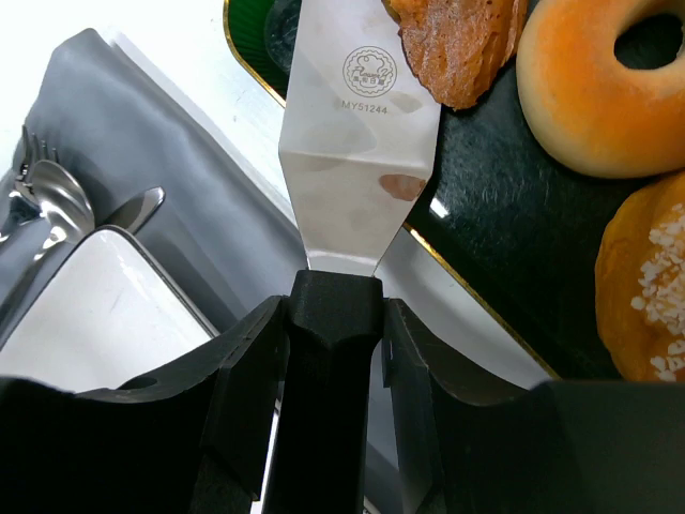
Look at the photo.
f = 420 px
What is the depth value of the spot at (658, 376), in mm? 109mm.
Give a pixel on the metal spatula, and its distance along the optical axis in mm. (345, 139), 167mm
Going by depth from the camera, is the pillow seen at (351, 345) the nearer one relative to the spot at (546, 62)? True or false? This photo doesn't show any pillow.
